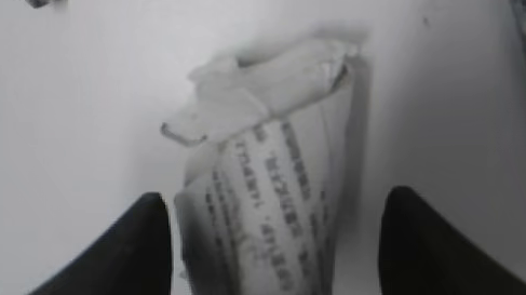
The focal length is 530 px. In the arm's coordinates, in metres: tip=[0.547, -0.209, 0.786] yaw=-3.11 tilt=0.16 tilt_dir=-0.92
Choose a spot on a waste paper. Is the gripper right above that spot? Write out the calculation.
Waste paper: pixel (259, 238)
Where the gripper would land: (276, 230)
Gap right in the image ≈ -0.001 m
Gap up in the image ≈ 0.015 m
Image right, in the arm's axes = (cos(yaw), sin(yaw)) = (cos(-3.11), sin(-3.11)) = (-1.000, -0.032)
Image up, in the arm's axes = (-sin(yaw), cos(yaw)) = (0.032, -1.000)
Move = gap right * image right + gap up * image up = -0.001 * (-1.000, -0.032) + 0.015 * (0.032, -1.000) = (0.001, -0.015) m
Goal = tip + move = (0.547, -0.209) + (0.001, -0.015) = (0.548, -0.224) m
Length of the move = sqrt(0.001^2 + (-0.015)^2) = 0.015 m
Lined up (within 0.02 m)? 0.015 < 0.02, so yes
